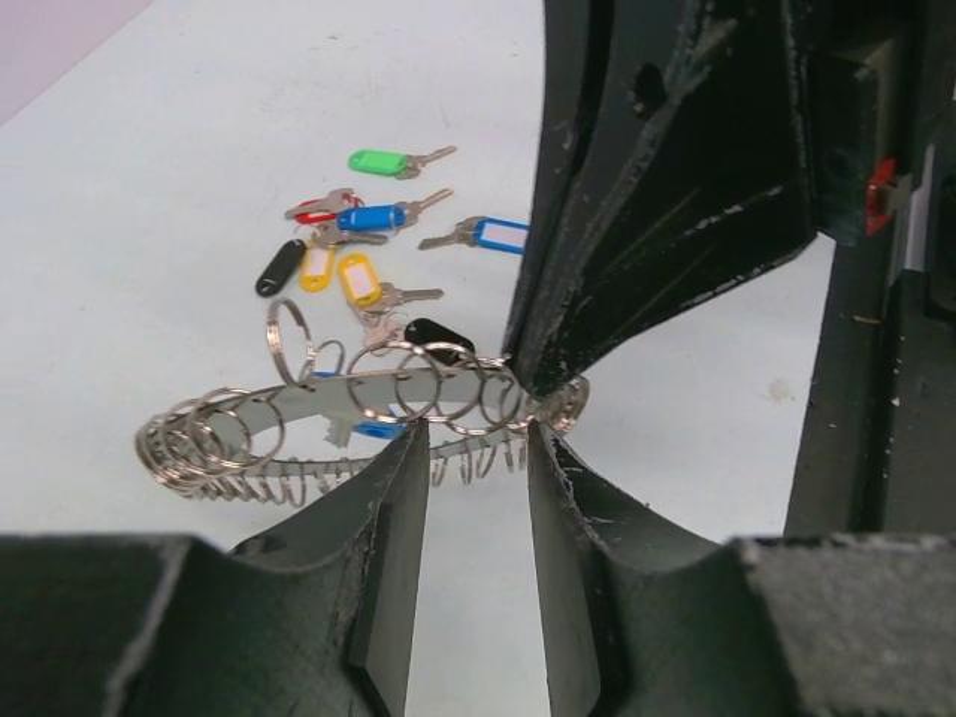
Q1. If this photo were placed immediately to the right of another photo, would the black-tagged key at (287,260) be closer to the join than to this photo's outer edge?
A1. yes

Q2. In this photo, which edge of the black-tagged key at (287,260) faces toward the blue-tagged key at (486,232): right or left?
A2. right

Q3. From the camera's perspective, if the gripper moves sideways to knock the yellow-tagged key at (360,283) aside, is the gripper side closest to the yellow-tagged key at (360,283) its left or right?
A3. left

